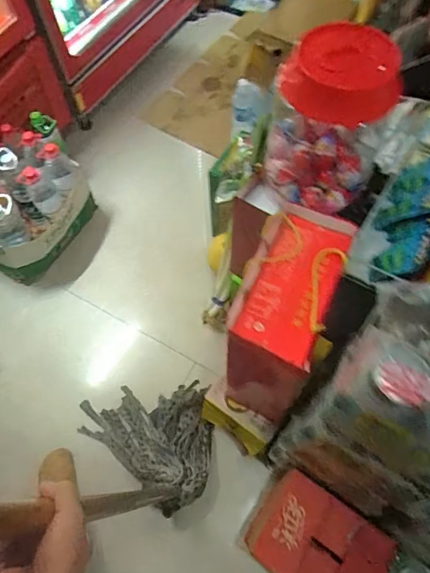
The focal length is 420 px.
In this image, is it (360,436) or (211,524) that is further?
(211,524)

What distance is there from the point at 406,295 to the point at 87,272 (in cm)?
112.1

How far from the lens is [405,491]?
0.555 metres

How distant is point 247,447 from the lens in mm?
982

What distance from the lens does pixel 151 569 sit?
1.096 meters

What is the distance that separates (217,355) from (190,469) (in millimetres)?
417

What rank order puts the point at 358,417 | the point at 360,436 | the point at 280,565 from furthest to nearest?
the point at 280,565, the point at 360,436, the point at 358,417

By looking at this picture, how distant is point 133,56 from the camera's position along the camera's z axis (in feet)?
5.474

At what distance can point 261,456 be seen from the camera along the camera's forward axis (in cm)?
110.6

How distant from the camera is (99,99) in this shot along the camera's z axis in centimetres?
160.0

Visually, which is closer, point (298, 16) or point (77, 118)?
point (298, 16)

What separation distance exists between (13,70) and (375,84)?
1.125 m

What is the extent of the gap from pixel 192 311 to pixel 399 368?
1.047m

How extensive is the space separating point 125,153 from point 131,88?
269 millimetres

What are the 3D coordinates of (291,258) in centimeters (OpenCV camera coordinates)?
(13.1, -4.7, 73.3)

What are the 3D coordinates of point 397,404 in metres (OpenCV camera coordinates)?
(0.171, 0.111, 0.399)

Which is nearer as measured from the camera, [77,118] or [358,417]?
[358,417]

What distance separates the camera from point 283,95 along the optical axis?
0.753 m

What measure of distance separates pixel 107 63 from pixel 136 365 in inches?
44.19

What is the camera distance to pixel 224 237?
1261 mm

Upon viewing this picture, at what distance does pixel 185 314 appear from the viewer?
4.658 ft

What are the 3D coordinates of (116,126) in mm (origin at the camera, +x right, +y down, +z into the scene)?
(-383, -618, 1644)

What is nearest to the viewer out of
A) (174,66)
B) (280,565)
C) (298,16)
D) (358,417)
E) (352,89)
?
(358,417)
